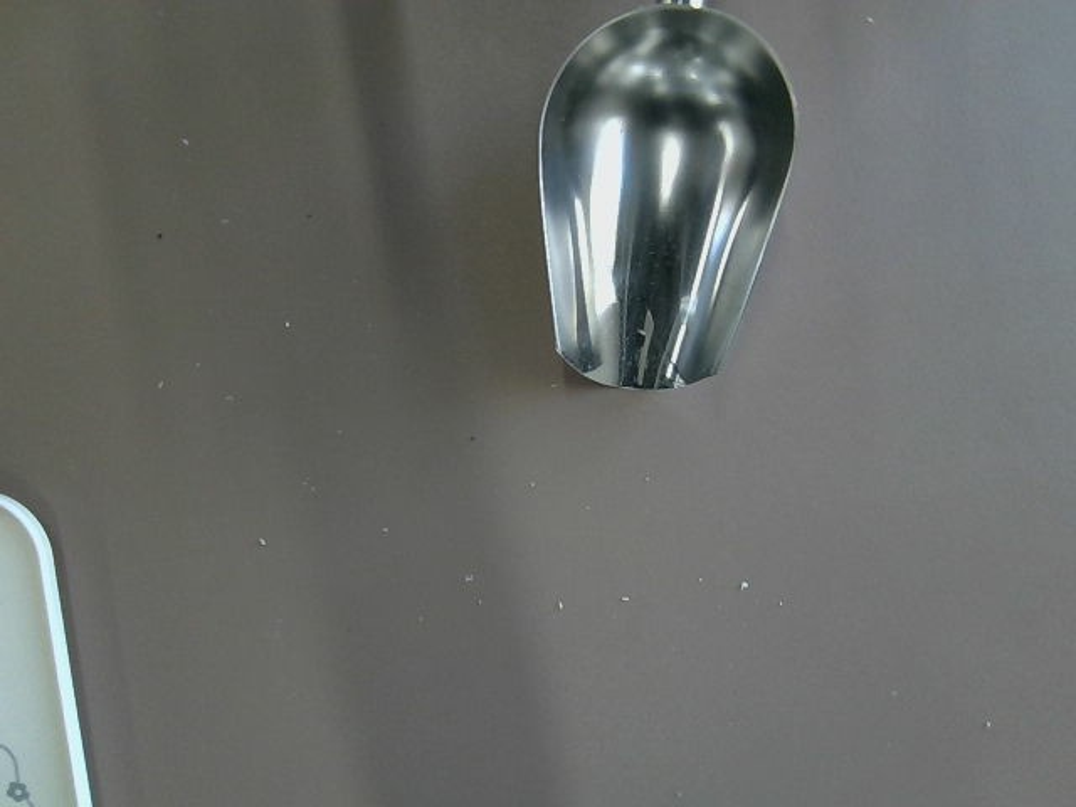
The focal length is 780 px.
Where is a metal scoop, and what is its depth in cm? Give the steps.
Position in the image: (664, 194)
Edges: (540, 190), (778, 202)
Size in pixels = √((778 − 540)² + (202 − 190)²) = 238 px
Actual size ≈ 9.3 cm
Distance from the camera = focal length × actual size ÷ size in pixels = 780 × 9.3 ÷ 238 = 30.5 cm
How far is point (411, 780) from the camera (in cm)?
35.4
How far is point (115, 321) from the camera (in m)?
0.35
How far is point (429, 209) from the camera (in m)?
0.34
